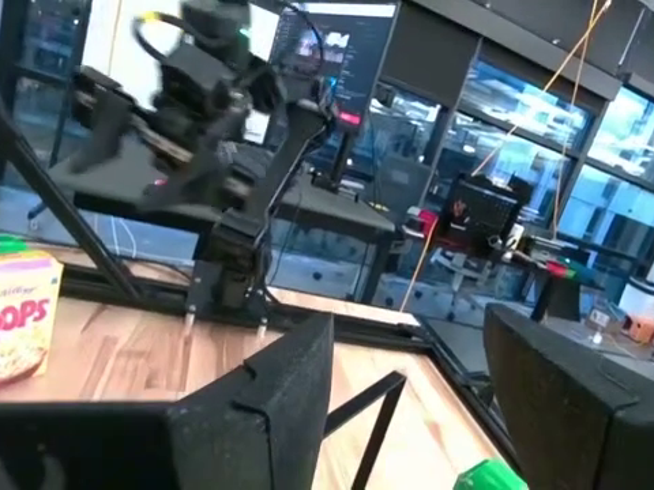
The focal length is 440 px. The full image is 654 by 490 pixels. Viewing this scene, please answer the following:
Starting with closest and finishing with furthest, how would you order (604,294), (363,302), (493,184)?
1. (493,184)
2. (363,302)
3. (604,294)

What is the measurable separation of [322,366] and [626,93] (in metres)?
4.947

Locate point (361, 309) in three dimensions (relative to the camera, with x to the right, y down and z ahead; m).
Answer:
(0.073, 0.133, 0.903)

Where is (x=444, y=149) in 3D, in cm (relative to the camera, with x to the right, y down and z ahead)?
(101.9, -82.7, 371.2)

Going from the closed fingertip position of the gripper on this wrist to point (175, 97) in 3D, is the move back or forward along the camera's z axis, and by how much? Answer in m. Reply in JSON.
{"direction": "forward", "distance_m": 0.311}

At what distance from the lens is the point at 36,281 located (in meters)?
0.443

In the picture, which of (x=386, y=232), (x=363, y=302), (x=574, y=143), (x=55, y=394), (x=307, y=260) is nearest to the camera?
(x=55, y=394)

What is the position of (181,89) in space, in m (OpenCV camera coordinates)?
(-0.128, -0.139, 0.407)

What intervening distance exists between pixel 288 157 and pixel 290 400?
0.647 meters

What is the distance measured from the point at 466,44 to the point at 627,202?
2385 mm

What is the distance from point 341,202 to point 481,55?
2943mm

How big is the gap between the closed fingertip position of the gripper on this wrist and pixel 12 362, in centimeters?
48.1

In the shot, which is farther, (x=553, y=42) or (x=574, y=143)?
(x=574, y=143)

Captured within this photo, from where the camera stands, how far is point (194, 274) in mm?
743

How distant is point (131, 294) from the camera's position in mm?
670

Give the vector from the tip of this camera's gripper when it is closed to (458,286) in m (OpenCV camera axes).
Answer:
(1.115, 0.340, 3.599)

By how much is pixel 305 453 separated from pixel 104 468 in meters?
0.046

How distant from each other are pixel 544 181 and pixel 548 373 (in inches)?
173.60

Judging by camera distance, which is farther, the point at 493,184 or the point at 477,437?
the point at 493,184

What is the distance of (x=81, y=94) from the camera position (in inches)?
16.53

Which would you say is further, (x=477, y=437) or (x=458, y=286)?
(x=458, y=286)

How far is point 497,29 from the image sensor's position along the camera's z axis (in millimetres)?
3436

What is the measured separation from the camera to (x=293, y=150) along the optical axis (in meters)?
0.697

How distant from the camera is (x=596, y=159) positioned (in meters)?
4.024

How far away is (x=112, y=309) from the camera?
0.653 metres

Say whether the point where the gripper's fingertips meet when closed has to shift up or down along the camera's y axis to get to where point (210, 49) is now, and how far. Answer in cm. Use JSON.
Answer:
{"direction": "up", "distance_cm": 20.8}

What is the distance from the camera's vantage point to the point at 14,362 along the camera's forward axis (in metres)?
0.454
